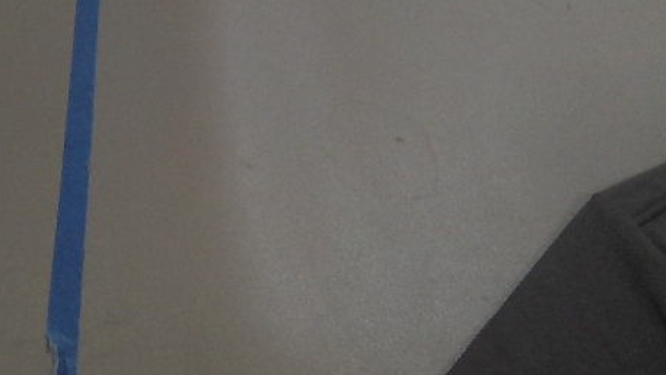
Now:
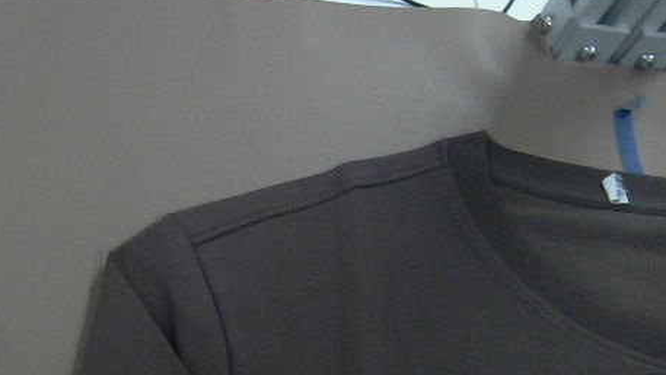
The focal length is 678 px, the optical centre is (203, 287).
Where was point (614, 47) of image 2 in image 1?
out of view
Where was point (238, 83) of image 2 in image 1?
[575, 54]
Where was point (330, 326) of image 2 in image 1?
out of view
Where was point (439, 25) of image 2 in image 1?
out of view
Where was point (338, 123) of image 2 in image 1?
out of view
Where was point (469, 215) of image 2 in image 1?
out of view
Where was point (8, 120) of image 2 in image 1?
[351, 112]
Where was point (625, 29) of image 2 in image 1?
out of view
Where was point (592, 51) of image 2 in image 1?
out of view
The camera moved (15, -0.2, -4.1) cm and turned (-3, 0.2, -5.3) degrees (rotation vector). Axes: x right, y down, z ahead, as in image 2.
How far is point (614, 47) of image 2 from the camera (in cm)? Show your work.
In image 1: out of view, so can't triangulate
Depth ≈ 33.9 cm
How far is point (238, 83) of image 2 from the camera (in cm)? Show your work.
In image 1: (575, 54)
Lens distortion: small
Without the rotation = (575, 54) rotated by (3, -0.2, 5.3) degrees = (601, 50)
Parallax in x = 601 − 238 = 363 px
Pixels from centre = 601 − 203 = 398 px
Depth = (focal length × move right − pixels from centre × move ahead) ÷ parallax = (678 × 15 − 398 × (-4.1)) ÷ 363 = (10170 − (-1631.8)) ÷ 363 = 11801.8 ÷ 363 = 32.5 cm
